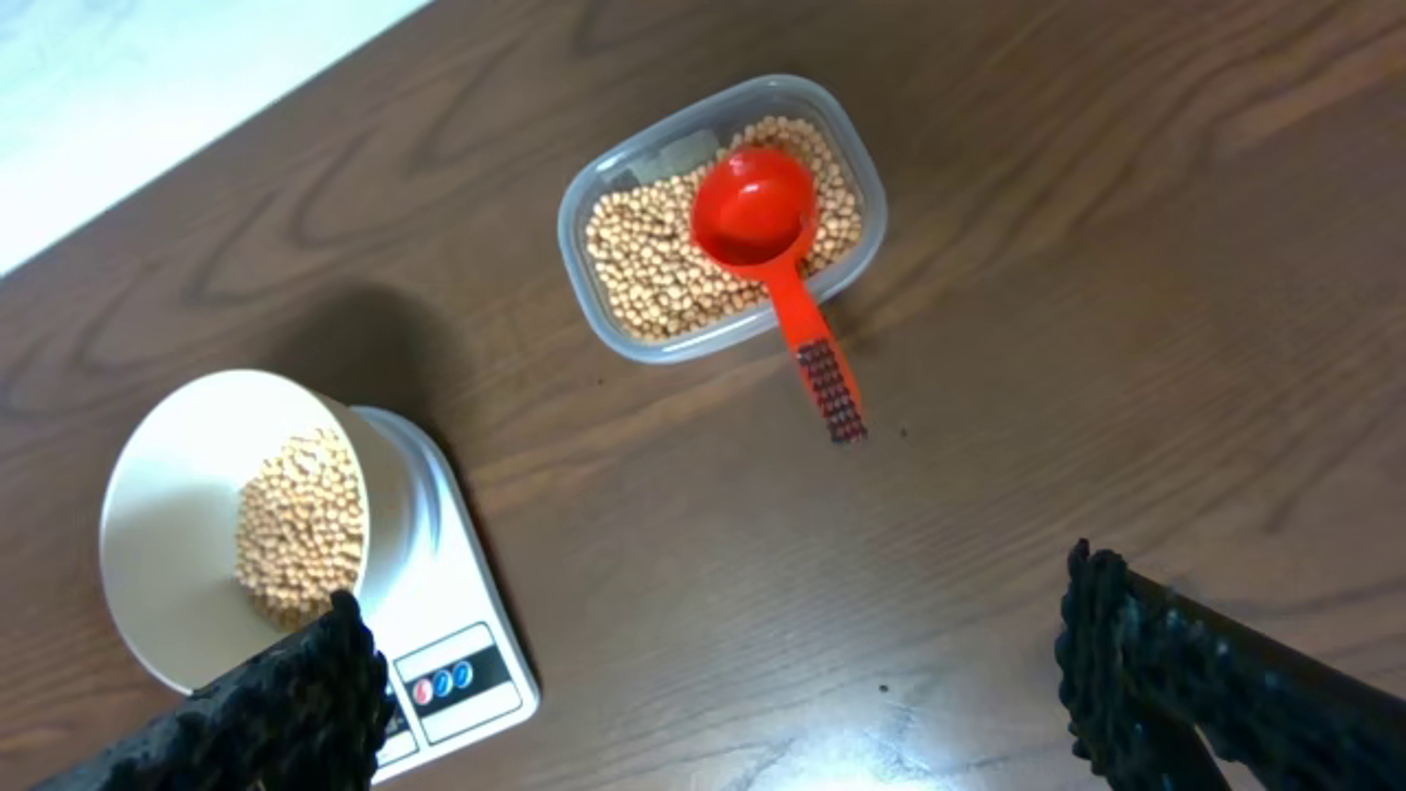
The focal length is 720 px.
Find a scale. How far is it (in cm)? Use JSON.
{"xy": [462, 684], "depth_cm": 41.3}
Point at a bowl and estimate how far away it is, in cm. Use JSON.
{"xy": [192, 627], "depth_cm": 38.7}
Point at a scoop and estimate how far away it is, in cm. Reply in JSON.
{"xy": [754, 201], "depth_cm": 36.9}
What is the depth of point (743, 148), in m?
0.383
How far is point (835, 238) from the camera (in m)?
0.363
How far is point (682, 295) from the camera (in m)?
0.376
